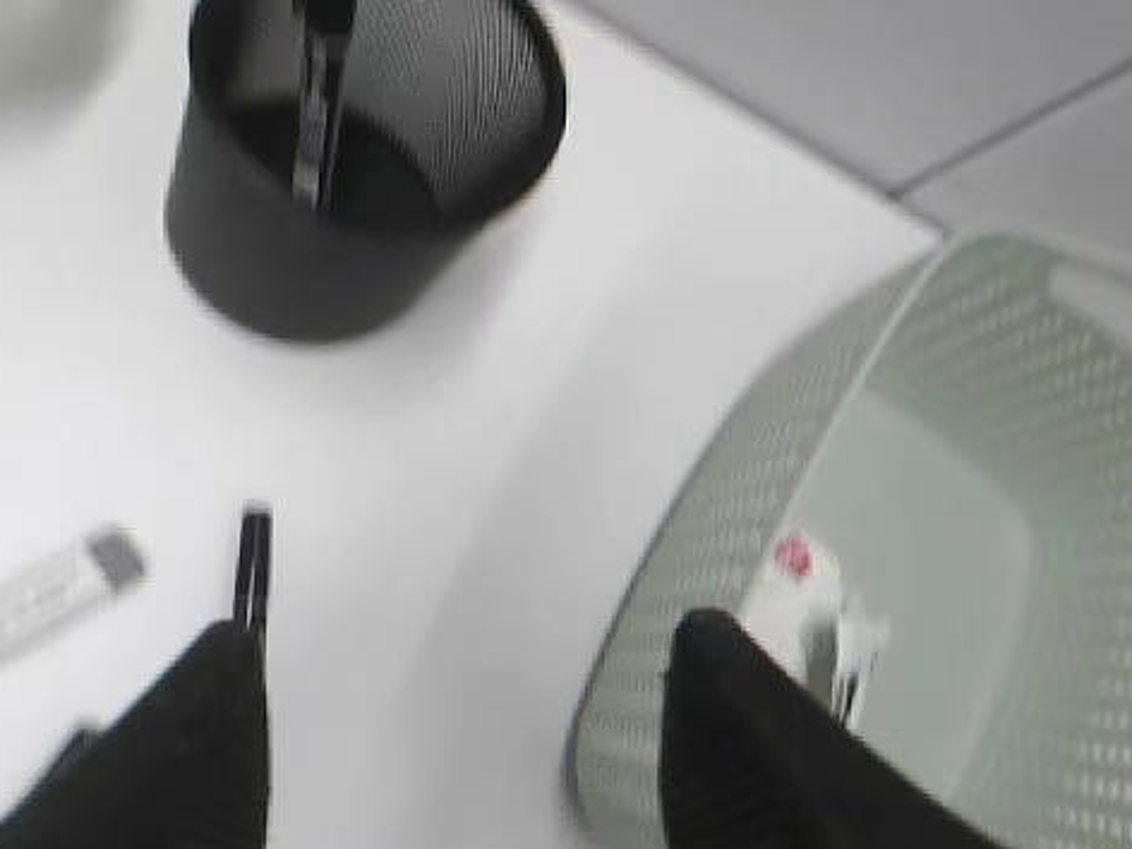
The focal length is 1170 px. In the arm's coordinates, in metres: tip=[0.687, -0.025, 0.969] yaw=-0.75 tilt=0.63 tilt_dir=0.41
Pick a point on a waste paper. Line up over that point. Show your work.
Waste paper: pixel (821, 619)
Where the gripper would land: (252, 658)
Offset right in the picture ≈ 0.165 m
Offset up in the picture ≈ 0.008 m
Picture right, in the arm's axes = (cos(yaw), sin(yaw)) = (cos(-0.75), sin(-0.75)) = (0.732, -0.682)
Picture up, in the arm's axes = (-sin(yaw), cos(yaw)) = (0.682, 0.732)
Move = offset right × picture right + offset up × picture up = 0.165 × (0.732, -0.682) + 0.008 × (0.682, 0.732) = (0.126, -0.107) m
Target = tip + move = (0.687, -0.025) + (0.126, -0.107) = (0.813, -0.132) m
Length of the move = √(0.126² + (-0.107)²) = 0.165 m
Lined up before moving (within 0.02 m)? 0.165 ≥ 0.02, so no
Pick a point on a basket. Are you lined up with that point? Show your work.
Basket: pixel (962, 569)
Where the gripper would land: (252, 658)
Offset right in the picture ≈ 0.230 m
Offset up in the picture ≈ 0.024 m
Picture right, in the arm's axes = (cos(yaw), sin(yaw)) = (cos(-0.75), sin(-0.75)) = (0.732, -0.682)
Picture up, in the arm's axes = (-sin(yaw), cos(yaw)) = (0.682, 0.732)
Move = offset right × picture right + offset up × picture up = 0.230 × (0.732, -0.682) + 0.024 × (0.682, 0.732) = (0.185, -0.139) m
Target = tip + move = (0.687, -0.025) + (0.185, -0.139) = (0.872, -0.164) m
Length of the move = √(0.185² + (-0.139)²) = 0.231 m
Lined up (within 0.02 m)? 0.231 ≥ 0.02, so no
